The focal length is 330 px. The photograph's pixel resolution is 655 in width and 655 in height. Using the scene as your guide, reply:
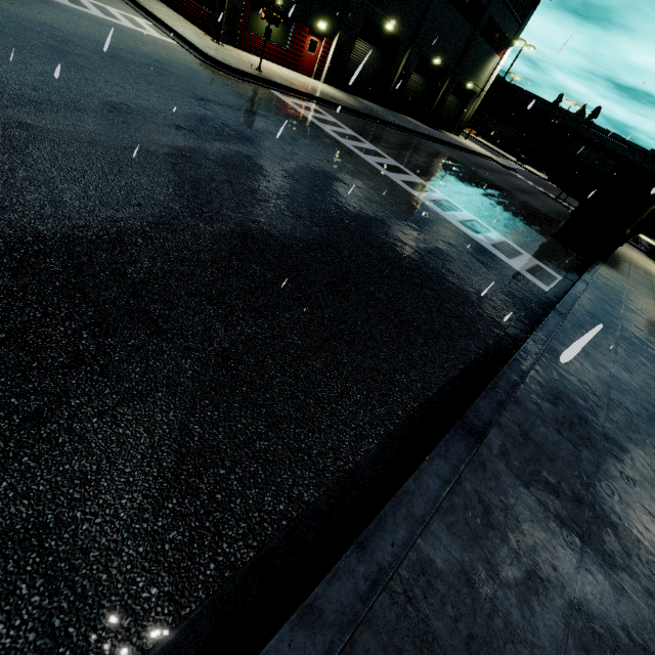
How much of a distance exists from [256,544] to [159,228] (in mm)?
4120

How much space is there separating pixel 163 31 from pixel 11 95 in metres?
13.1

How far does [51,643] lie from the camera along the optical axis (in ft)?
5.69

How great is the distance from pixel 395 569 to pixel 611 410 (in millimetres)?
5288

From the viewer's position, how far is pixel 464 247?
31.8 ft

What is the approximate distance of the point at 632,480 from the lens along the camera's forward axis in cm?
435

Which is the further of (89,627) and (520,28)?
(520,28)

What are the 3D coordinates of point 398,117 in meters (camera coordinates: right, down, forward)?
(5.99, -17.70, 27.56)

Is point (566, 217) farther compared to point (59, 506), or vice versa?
point (566, 217)

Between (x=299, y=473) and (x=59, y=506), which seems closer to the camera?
(x=59, y=506)

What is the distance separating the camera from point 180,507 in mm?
2385

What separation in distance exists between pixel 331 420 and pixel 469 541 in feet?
5.22

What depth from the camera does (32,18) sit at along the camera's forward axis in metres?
8.81

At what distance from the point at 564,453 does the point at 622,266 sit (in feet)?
63.9

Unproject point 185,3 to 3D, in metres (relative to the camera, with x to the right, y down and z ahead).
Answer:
(-8.17, -18.67, 18.88)

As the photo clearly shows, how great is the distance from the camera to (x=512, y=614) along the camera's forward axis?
2510 mm

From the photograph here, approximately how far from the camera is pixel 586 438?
15.2ft

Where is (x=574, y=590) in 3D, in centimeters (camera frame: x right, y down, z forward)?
(217, 230, 287)

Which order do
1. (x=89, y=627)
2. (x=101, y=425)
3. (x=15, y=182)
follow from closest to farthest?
(x=89, y=627) < (x=101, y=425) < (x=15, y=182)

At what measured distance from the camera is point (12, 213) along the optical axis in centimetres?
372

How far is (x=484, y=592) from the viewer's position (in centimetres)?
255

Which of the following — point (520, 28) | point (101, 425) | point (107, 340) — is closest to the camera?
point (101, 425)

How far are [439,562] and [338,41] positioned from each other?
28.3 metres
